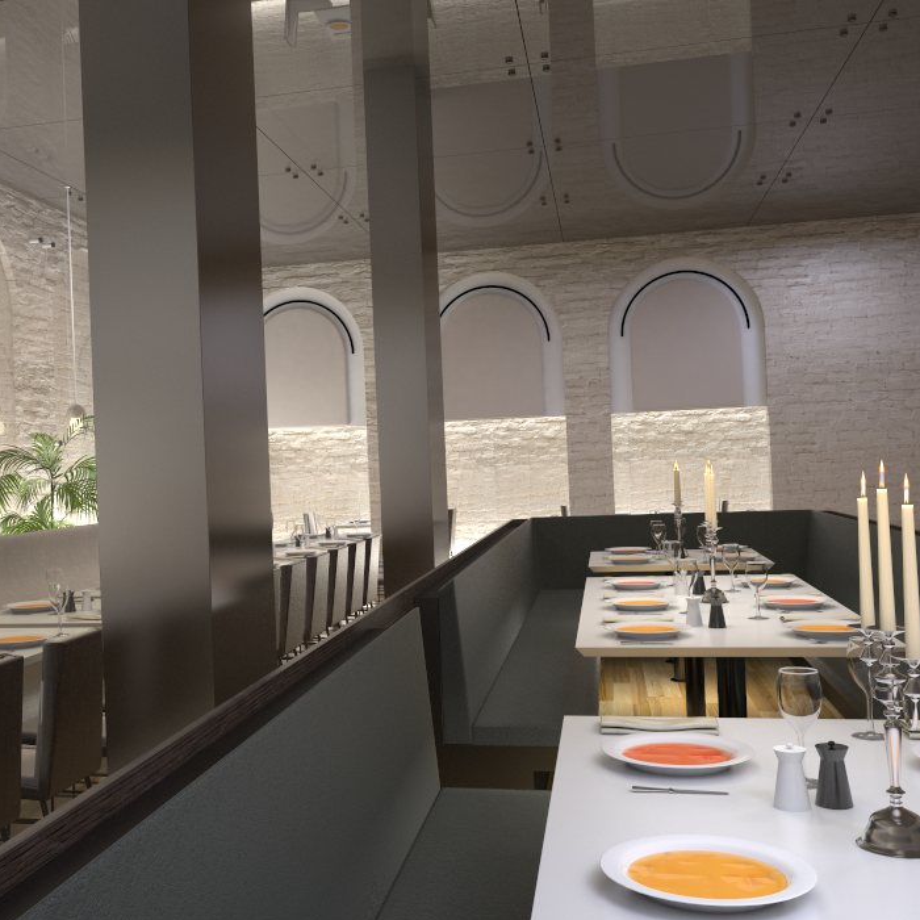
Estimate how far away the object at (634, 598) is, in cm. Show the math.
Opposite edges: (601, 597), (664, 597)
Physical size: about 30.0 cm
Size in the image = 664 - 601 = 63 px
Focal length: about 1160 px
Depth = focal length * physical size / size in the image = 1160 * 30.0 / 63 = 552.4 cm
